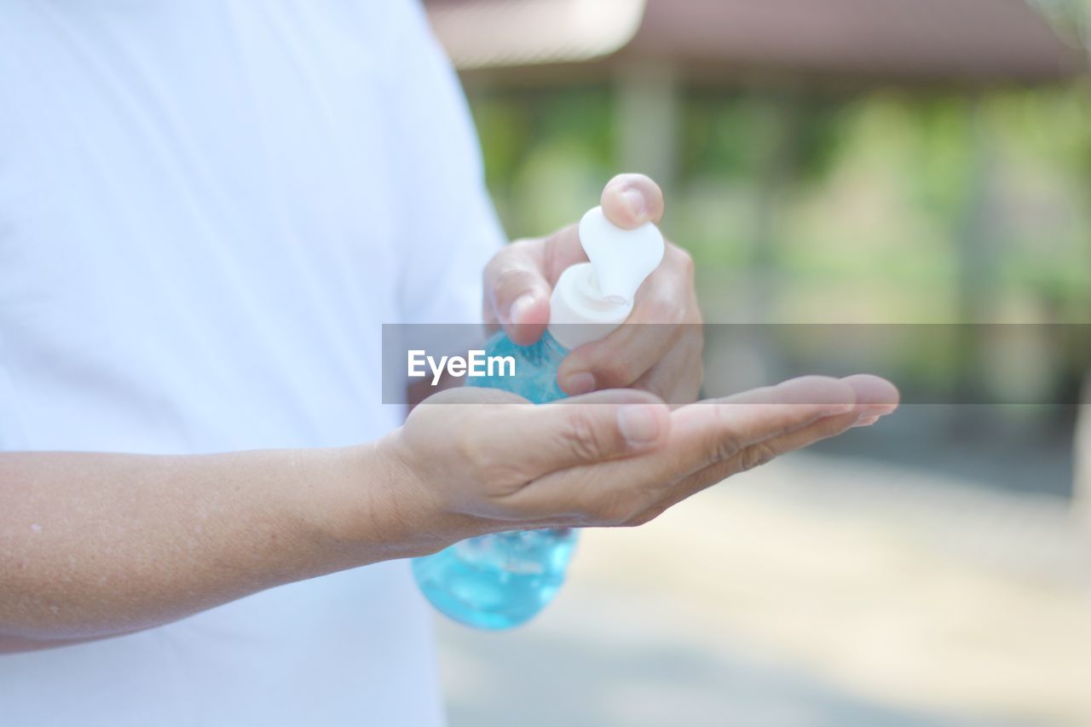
Question: Give me a length estimate for the white pump dispenser.
A: 9.9 centimeters
B: 2.5 centimeters
C: 5.0 centimeters
Answer: C

Question: How far does the camera sit from the white pump dispenser?
A: 55.0 centimeters
B: 33.9 centimeters
Answer: A

